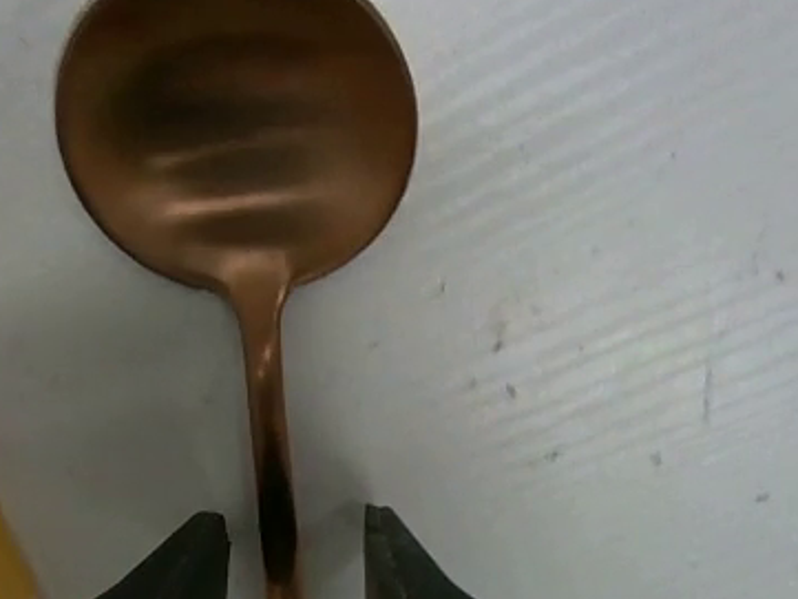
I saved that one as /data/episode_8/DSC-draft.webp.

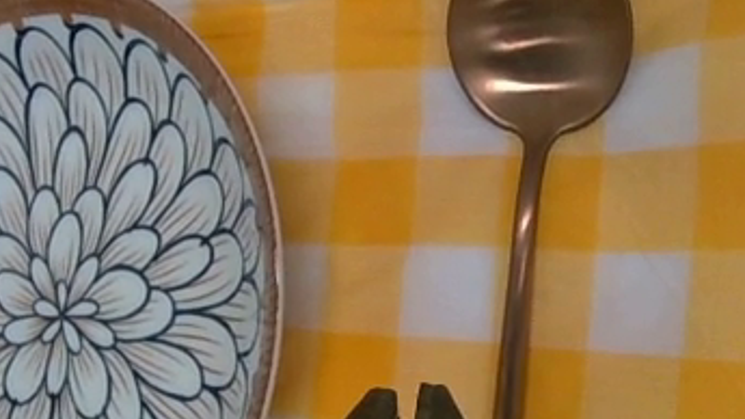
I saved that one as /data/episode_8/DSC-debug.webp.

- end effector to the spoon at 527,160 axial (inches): 3.5
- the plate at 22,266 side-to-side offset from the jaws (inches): 5.3 left
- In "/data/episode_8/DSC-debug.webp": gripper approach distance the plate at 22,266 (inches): 4.4
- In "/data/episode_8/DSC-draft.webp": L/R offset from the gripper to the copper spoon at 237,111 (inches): 0.3 left
